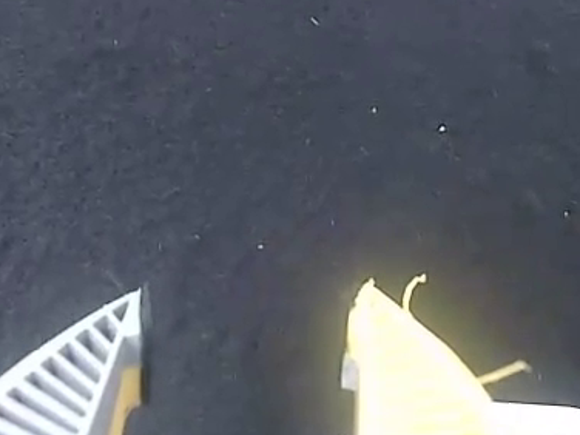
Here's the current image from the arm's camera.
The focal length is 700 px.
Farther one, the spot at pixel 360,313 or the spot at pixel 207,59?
The spot at pixel 207,59.
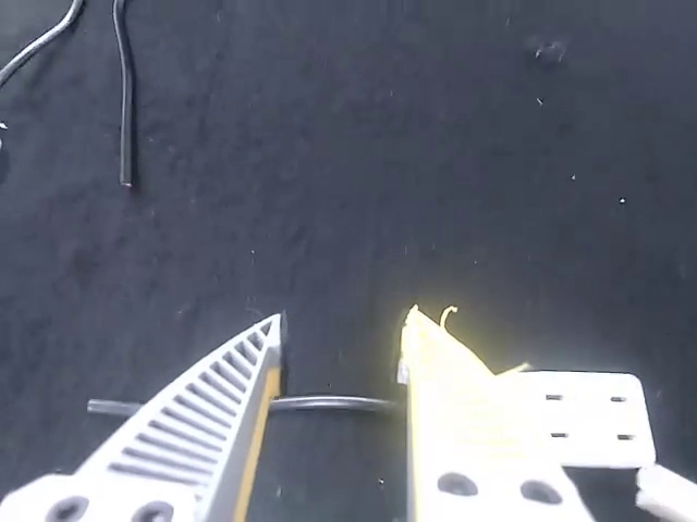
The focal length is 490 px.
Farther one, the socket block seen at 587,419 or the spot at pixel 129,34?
The spot at pixel 129,34.
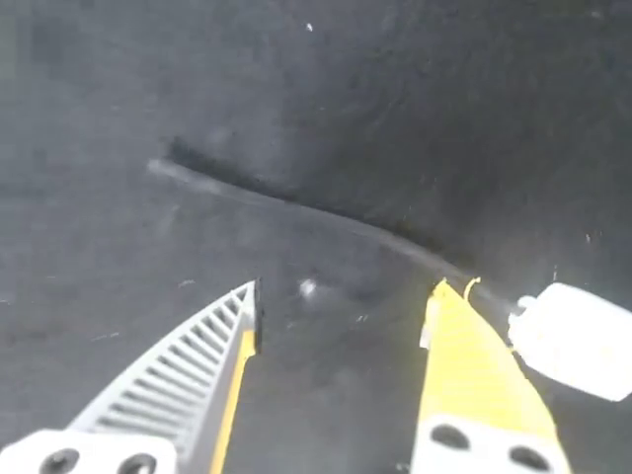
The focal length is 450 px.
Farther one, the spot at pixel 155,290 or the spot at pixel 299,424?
The spot at pixel 299,424.
